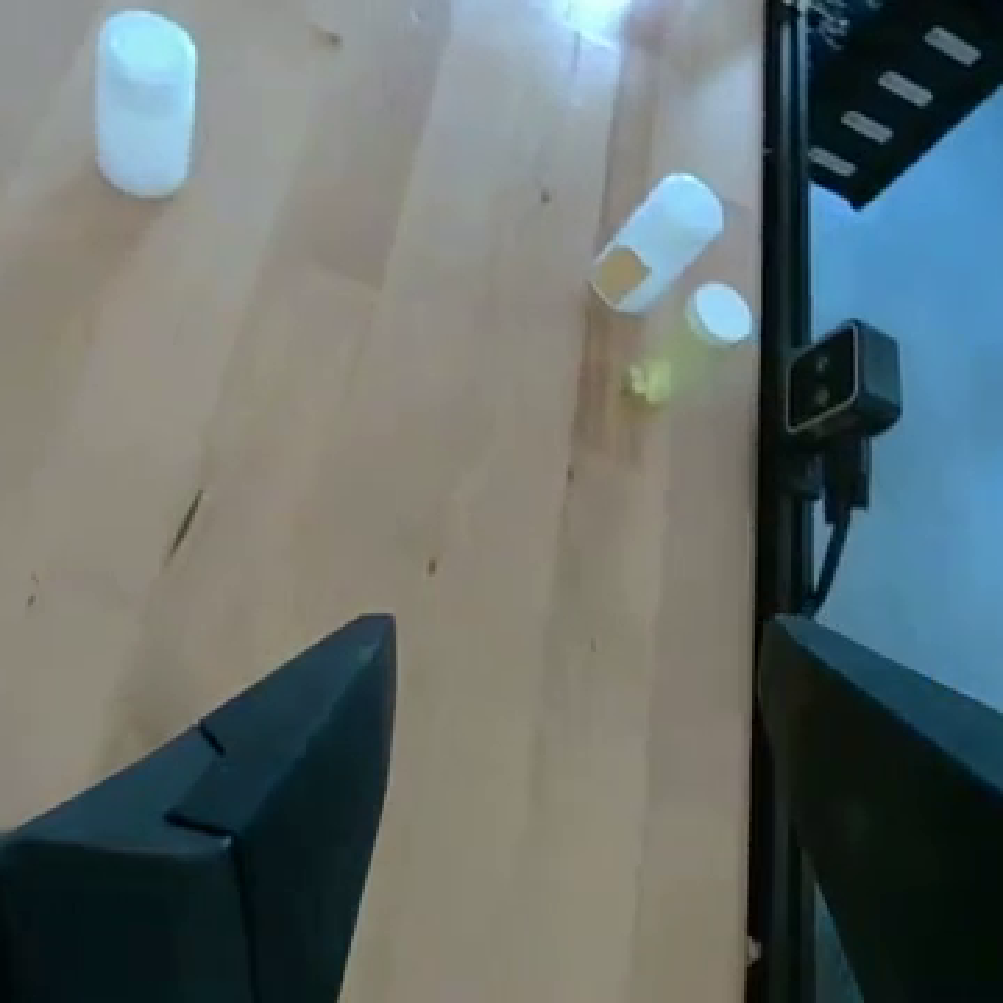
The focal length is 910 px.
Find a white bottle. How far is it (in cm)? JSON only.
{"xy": [146, 57], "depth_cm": 29.8}
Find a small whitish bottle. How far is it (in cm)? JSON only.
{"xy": [697, 344], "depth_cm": 36.1}
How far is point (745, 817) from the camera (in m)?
0.355
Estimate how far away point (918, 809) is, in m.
0.071
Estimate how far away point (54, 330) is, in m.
0.317
